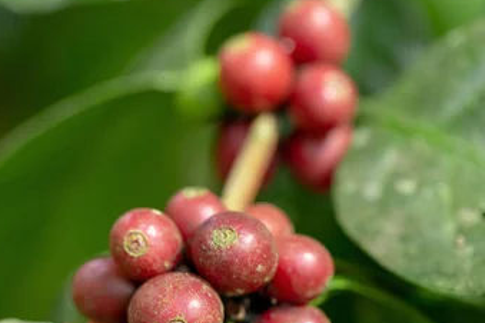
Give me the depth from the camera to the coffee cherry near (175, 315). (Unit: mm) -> 229 mm
